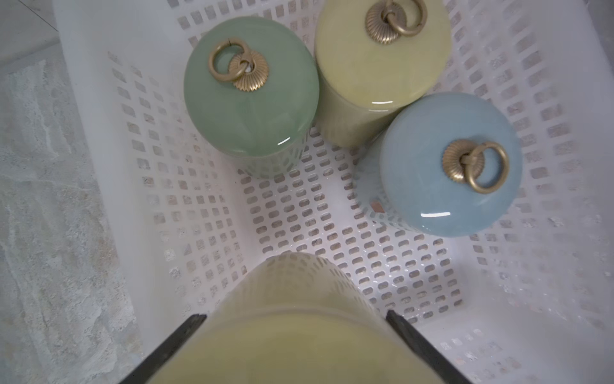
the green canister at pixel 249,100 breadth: 78 millimeters
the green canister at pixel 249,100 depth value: 118 millimeters
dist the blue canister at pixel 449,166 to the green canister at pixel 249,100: 114 millimeters
